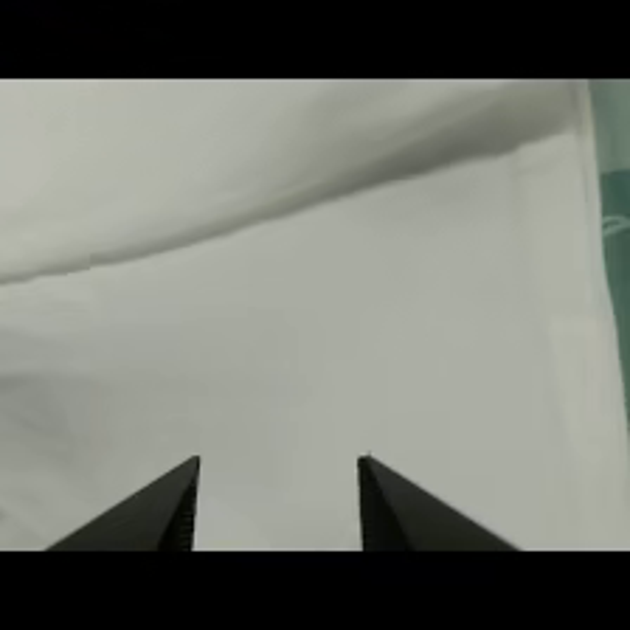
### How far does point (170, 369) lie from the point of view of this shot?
~382 mm

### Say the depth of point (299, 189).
~296 mm

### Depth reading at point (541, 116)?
~227 mm

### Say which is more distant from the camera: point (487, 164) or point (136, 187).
point (136, 187)

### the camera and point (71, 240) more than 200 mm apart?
yep

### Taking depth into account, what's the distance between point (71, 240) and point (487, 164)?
~269 mm

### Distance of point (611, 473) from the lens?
~242 mm

